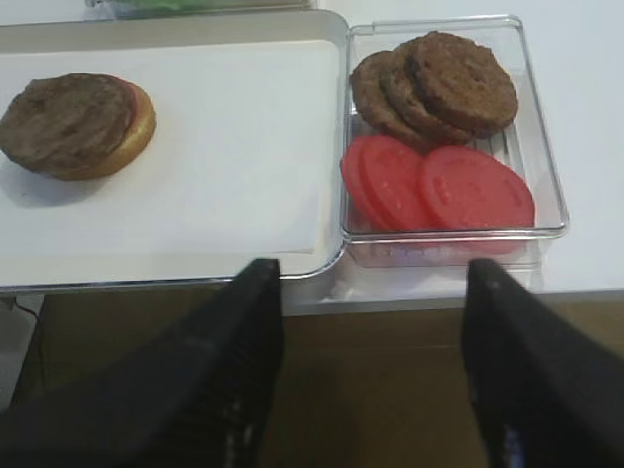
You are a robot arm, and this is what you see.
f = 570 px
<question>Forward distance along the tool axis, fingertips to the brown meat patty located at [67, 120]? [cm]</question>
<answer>28.9</answer>
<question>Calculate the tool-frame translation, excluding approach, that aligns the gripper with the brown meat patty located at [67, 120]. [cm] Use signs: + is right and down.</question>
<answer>(-21.5, 3.9)</answer>
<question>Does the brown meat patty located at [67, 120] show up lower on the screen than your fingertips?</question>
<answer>no</answer>
